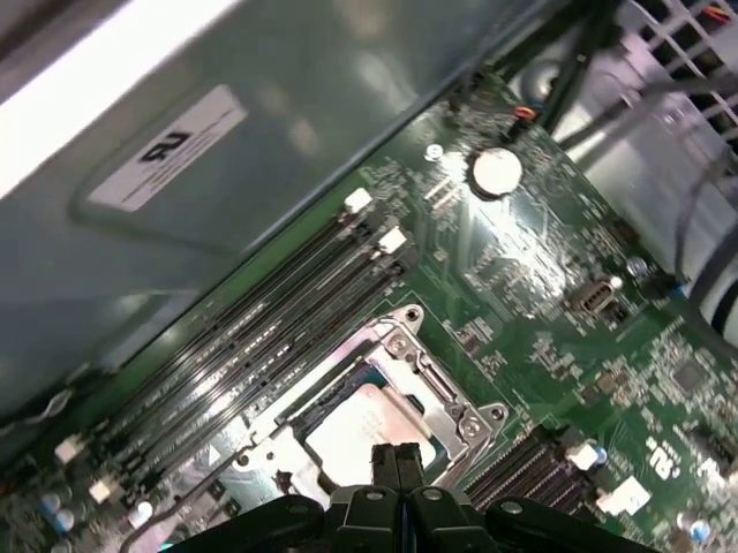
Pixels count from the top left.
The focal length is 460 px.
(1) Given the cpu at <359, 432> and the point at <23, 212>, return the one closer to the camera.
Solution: point at <23, 212>
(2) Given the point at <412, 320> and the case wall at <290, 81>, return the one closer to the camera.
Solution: case wall at <290, 81>
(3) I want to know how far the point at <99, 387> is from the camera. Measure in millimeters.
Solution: 192
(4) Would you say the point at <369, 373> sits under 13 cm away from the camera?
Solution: no
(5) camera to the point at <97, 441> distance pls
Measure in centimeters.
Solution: 18.3
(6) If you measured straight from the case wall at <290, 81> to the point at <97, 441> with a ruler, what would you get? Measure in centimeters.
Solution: 16.7
